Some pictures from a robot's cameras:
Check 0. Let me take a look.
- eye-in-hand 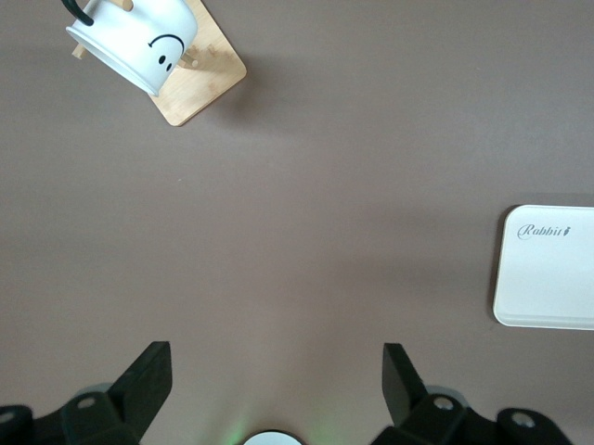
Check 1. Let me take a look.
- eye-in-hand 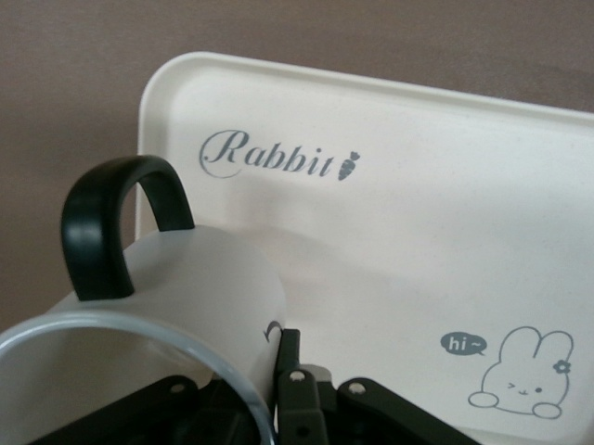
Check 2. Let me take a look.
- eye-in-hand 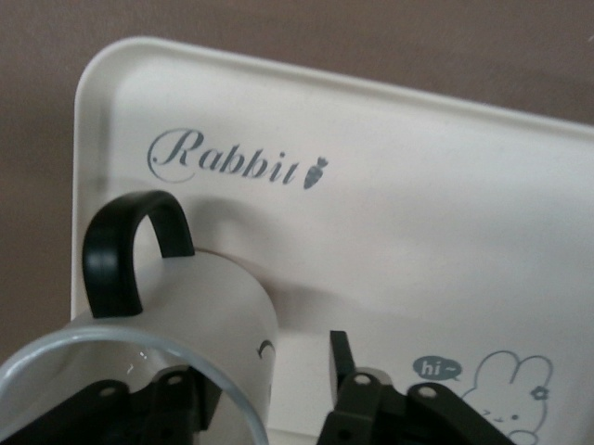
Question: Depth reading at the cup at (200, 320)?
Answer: 12.1 centimeters

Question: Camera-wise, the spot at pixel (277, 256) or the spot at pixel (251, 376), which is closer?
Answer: the spot at pixel (251, 376)

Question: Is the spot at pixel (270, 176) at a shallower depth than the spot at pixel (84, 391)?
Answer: no

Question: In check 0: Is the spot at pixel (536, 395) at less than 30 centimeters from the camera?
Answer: no

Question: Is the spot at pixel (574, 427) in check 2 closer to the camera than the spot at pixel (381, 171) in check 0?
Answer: yes

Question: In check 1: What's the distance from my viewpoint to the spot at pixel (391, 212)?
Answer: 19.8 centimeters

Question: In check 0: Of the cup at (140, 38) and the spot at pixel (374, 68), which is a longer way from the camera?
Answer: the spot at pixel (374, 68)

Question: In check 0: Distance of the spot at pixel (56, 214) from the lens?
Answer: 66.0 centimeters

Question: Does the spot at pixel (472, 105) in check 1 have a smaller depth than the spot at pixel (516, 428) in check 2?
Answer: yes

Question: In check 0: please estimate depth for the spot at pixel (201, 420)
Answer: 72.4 centimeters

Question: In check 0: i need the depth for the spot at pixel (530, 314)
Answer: 64.7 centimeters

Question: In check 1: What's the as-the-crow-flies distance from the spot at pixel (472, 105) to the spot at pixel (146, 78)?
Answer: 17.2 centimeters

